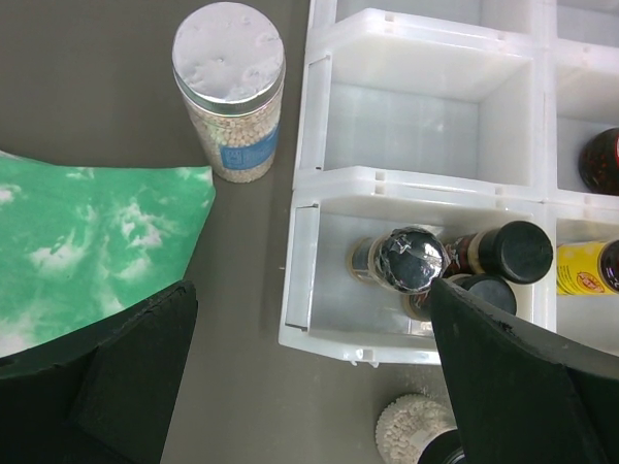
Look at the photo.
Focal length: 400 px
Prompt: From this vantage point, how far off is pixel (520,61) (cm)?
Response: 31.0 cm

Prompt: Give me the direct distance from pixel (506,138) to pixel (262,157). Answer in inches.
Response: 7.9 in

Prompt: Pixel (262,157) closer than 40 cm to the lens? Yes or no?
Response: Yes

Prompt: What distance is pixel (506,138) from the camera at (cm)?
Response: 33.0 cm

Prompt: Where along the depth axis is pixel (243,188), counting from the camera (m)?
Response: 0.345 m

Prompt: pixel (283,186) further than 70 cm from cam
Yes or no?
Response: No

